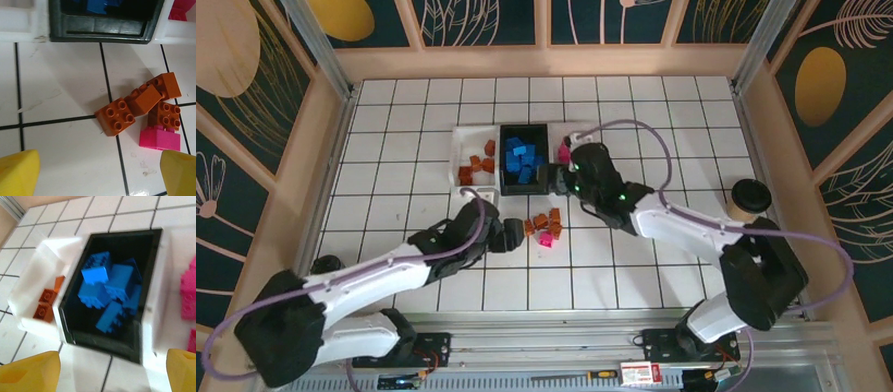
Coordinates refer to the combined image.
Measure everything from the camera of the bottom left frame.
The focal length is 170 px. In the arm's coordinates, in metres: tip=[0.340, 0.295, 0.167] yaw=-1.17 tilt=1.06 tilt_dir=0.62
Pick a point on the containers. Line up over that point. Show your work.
Containers: at (104, 346)
Where the gripper would land: (155, 381)
Error right in the image ≈ -0.056 m
Error up in the image ≈ 0.042 m
Image right, in the arm's axes = (cos(yaw), sin(yaw)) = (cos(-1.17), sin(-1.17)) = (0.390, -0.921)
Image up, in the arm's axes = (-sin(yaw), cos(yaw)) = (0.921, 0.390)
Move = error right · image right + error up · image up = -0.056 · (0.390, -0.921) + 0.042 · (0.921, 0.390) = (0.017, 0.068) m
New position = tip + move = (0.340, 0.295) + (0.017, 0.068) = (0.357, 0.363) m
Distance to move = √(0.017² + 0.068²) = 0.070 m
Lined up to begin with (within 0.02 m)? 0.070 ≥ 0.02, so no
